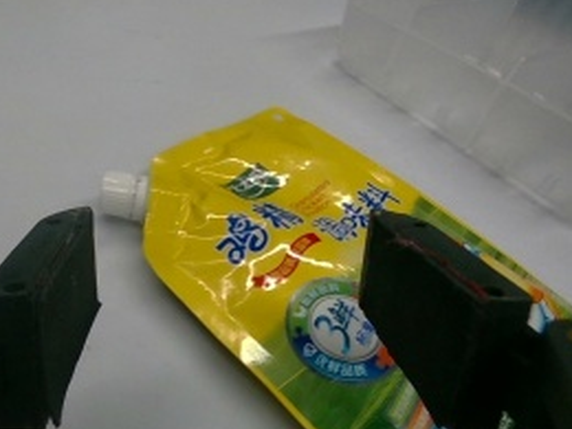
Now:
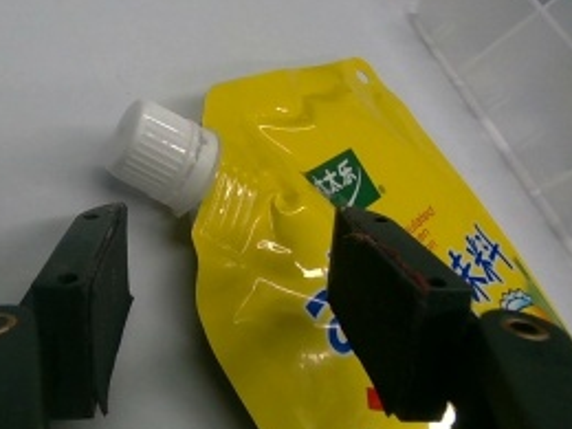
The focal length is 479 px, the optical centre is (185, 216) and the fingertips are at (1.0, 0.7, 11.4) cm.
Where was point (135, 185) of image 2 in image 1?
[109, 216]
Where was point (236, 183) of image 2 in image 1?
[163, 199]
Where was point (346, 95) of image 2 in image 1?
[260, 132]
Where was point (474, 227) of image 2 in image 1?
[366, 185]
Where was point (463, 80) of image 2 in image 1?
[385, 91]
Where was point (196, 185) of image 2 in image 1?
[138, 205]
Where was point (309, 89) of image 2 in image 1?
[231, 136]
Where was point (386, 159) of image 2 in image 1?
[289, 162]
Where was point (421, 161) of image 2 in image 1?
[316, 156]
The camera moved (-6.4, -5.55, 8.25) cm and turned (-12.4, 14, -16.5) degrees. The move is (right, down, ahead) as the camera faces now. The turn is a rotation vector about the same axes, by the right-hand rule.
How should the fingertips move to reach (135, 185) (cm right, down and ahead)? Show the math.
Match in image 1: (109, 216)
Lens distortion: small
Without the rotation = (109, 216) rotated by (12.4, -14, 16.5) degrees = (-2, 65)
Shift in x = -2 − 135 = -137 px
Pixels from centre = -2 − 185 = -187 px
Depth = (focal length × move right − pixels from centre × move ahead) / shift = (479 × (-6.4) − (-187) × 8.25) / (-137) = (-3065.6 − (-1542.75)) / (-137) = -1522.85 / (-137) = 11.1 cm
Right of the camera = (x − centre x) × depth / focal length = (135 − 185) × 11.1 / 479 = -1.2 cm
Down from the camera = (y − centre y) × depth / focal length = (185 − 216) × 11.1 / 479 = -0.7 cm
Offset = (right, down, depth) − fingertips = (-1.2, -0.7, 11.1) − (1.0, 0.7, 11.4) = (-2.2, -1.4, -0.3) cm
Between the fingers? maybe
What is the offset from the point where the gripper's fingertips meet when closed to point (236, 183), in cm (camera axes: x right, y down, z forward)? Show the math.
Match in image 1: (163, 199)
Lens distortion: small
Without the rotation = (163, 199) rotated by (12.4, -14, 16.5) degrees = (62, 67)
Shift in x = 62 − 236 = -174 px
Pixels from centre = 62 − 185 = -123 px
Depth = (focal length × move right − pixels from centre × move ahead) / shift = (479 × (-6.4) − (-123) × 8.25) / (-174) = (-3065.6 − (-1014.75)) / (-174) = -2050.85 / (-174) = 11.8 cm
Right of the camera = (x − centre x) × depth / focal length = (236 − 185) × 11.8 / 479 = 1.3 cm
Down from the camera = (y − centre y) × depth / focal length = (183 − 216) × 11.8 / 479 = -0.8 cm
Offset = (right, down, depth) − fingertips = (1.3, -0.8, 11.8) − (1.0, 0.7, 11.4) = (0.3, -1.5, 0.4) cm
Between the fingers? maybe
